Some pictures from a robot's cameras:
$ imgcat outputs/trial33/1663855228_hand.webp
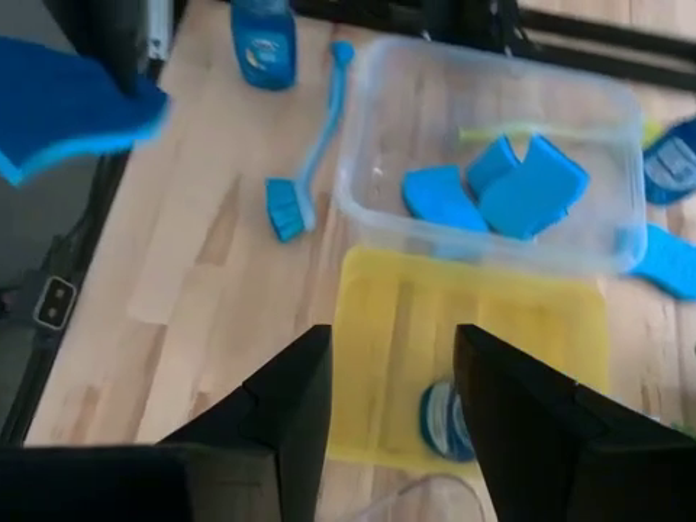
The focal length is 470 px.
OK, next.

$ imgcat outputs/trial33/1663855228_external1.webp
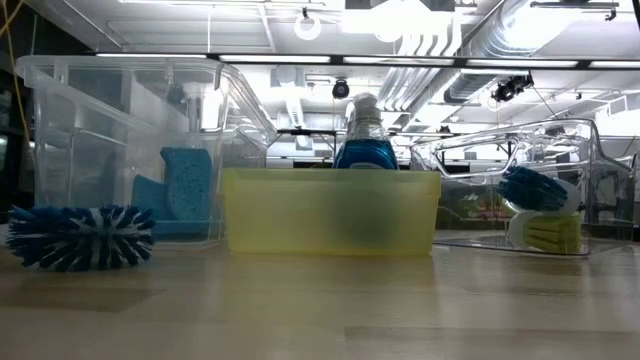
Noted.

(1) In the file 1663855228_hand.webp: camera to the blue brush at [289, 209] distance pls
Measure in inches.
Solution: The blue brush at [289, 209] lies at roughly 19.1 in from the camera.
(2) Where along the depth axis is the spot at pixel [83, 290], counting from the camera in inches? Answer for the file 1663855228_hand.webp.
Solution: Along the camera's viewing axis, the spot at pixel [83, 290] is 18.5 in out.
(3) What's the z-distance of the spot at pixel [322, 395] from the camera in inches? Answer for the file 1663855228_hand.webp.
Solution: The spot at pixel [322, 395] lies at roughly 3.5 in from the camera.
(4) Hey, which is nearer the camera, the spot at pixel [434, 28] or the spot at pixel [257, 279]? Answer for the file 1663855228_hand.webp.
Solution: Of the spot at pixel [434, 28] and the spot at pixel [257, 279], the lower depth value goes to the spot at pixel [257, 279].
